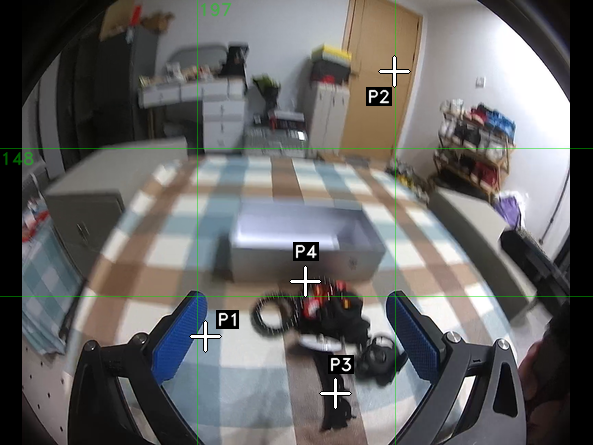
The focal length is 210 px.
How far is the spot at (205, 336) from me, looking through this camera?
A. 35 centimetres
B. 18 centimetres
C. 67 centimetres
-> B
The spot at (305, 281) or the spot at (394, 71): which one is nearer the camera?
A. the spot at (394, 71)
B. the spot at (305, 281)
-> B
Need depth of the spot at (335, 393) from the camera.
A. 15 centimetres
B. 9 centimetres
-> A
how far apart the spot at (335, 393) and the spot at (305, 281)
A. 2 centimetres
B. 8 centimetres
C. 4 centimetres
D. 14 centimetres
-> D
